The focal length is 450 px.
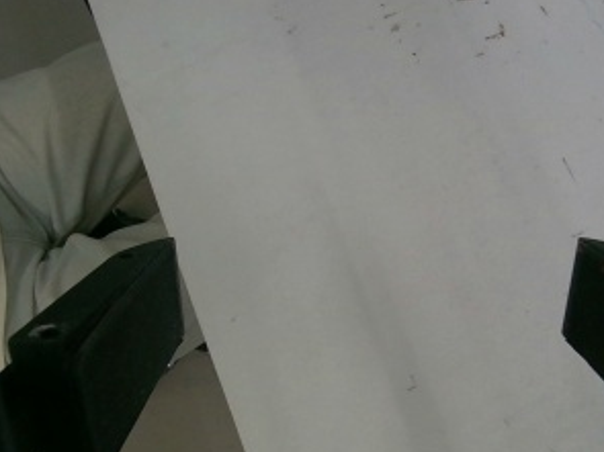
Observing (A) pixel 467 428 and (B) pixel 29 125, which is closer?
(A) pixel 467 428

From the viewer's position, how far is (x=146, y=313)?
0.275ft

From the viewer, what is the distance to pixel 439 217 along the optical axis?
26.0 centimetres

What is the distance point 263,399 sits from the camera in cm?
25.4

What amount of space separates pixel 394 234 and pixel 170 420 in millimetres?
688

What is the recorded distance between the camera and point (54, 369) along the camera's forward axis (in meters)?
0.063

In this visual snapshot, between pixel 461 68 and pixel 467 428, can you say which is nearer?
pixel 467 428

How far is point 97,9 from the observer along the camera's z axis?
0.325 meters

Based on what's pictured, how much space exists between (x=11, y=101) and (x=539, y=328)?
0.501m

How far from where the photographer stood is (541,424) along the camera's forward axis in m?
0.230

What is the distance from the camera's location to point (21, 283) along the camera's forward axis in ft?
1.346

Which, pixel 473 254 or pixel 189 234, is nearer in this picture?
pixel 473 254

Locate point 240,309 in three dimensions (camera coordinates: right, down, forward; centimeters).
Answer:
(-3.6, 5.0, 26.6)

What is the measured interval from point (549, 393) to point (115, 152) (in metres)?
0.452

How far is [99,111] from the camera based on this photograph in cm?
46.5

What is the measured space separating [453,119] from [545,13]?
0.311 feet

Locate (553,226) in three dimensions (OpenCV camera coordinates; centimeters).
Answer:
(14.7, 0.0, 25.0)

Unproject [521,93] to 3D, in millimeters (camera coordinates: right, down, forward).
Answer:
(136, -83, 268)

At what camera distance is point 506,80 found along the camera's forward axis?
271mm

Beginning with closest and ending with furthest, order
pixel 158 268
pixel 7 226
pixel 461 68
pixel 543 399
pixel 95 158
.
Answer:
pixel 158 268, pixel 543 399, pixel 461 68, pixel 7 226, pixel 95 158

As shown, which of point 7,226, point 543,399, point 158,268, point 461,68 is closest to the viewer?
point 158,268

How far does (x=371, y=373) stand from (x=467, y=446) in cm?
6.4

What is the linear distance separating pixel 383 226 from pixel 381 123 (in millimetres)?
65
